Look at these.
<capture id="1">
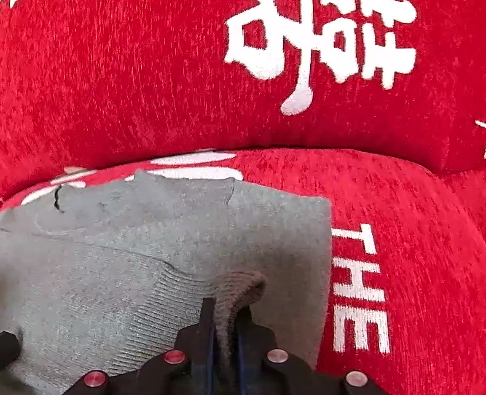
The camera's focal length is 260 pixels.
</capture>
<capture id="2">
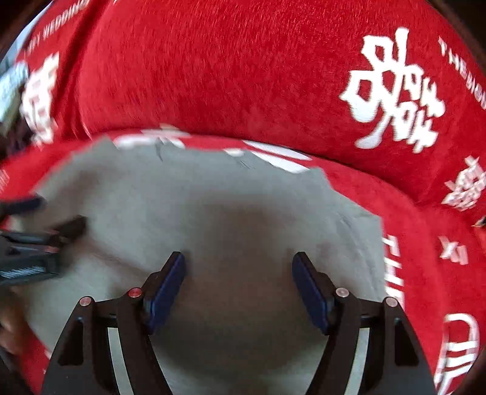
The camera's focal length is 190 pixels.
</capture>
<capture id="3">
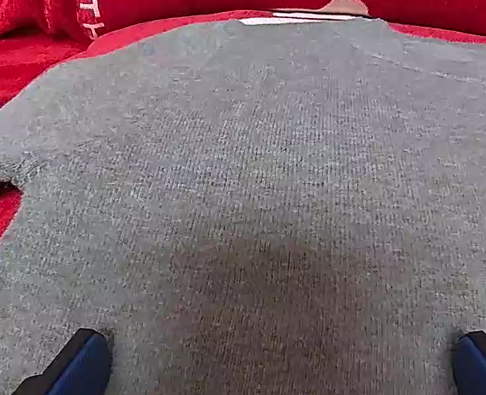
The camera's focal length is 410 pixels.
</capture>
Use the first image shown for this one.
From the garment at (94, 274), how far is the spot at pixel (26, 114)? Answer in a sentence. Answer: I'd say 25.3 cm.
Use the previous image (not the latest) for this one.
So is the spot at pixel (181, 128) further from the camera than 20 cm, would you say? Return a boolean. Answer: True
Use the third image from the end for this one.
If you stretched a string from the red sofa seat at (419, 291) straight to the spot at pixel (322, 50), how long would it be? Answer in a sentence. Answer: That's roughly 20.7 cm.
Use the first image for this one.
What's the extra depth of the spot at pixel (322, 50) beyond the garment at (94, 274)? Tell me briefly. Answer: About 4.7 cm.
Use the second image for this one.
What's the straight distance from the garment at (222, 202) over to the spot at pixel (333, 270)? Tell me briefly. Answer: Straight line: 11.7 cm.
